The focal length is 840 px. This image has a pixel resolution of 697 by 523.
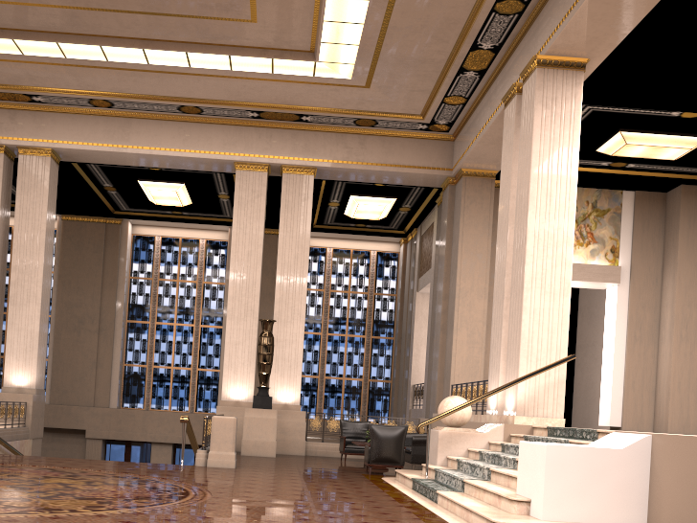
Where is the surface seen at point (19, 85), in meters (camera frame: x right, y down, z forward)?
(-6.80, -3.60, 17.90)

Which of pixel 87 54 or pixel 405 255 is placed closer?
pixel 87 54

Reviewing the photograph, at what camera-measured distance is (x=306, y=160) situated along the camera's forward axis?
62.6 feet

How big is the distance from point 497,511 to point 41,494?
4407 mm

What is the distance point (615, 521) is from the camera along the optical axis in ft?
23.8

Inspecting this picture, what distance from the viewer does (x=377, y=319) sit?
26.2 meters

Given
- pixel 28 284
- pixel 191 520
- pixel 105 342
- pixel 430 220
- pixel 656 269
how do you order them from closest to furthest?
pixel 191 520
pixel 28 284
pixel 656 269
pixel 430 220
pixel 105 342

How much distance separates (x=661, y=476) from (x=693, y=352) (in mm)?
12384

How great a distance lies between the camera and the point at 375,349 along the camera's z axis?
26.1 meters

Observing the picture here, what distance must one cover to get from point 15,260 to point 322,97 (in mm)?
7468

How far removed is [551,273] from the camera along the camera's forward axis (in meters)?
12.6

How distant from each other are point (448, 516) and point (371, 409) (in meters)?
17.6

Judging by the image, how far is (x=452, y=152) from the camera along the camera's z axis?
19399mm

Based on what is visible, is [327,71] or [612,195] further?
[612,195]

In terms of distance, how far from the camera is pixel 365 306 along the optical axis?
26256mm

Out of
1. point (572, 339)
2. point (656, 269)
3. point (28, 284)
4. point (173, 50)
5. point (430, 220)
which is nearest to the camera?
point (173, 50)

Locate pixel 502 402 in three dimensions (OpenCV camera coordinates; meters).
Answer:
(2.43, 2.22, 13.28)

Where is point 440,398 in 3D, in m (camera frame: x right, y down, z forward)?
(2.05, 3.02, 18.60)

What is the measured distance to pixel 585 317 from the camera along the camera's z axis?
26146mm

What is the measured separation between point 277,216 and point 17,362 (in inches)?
342

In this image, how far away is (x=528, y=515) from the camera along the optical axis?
7.49m

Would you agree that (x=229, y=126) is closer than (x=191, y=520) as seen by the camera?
No

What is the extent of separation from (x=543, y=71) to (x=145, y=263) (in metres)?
15.9
